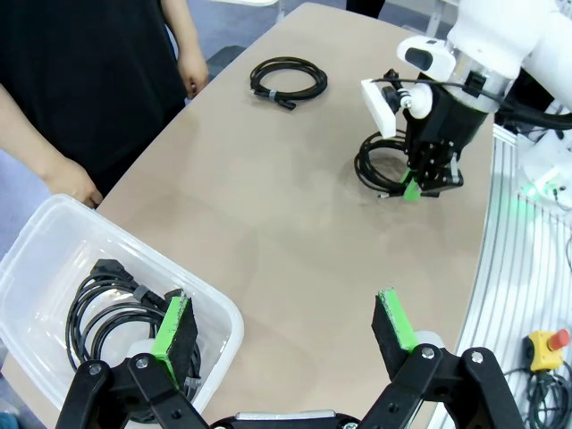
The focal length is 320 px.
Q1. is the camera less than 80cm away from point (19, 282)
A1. yes

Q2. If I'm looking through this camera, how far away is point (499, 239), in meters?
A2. 0.632m from the camera.

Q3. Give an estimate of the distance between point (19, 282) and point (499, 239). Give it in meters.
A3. I get 0.916m.

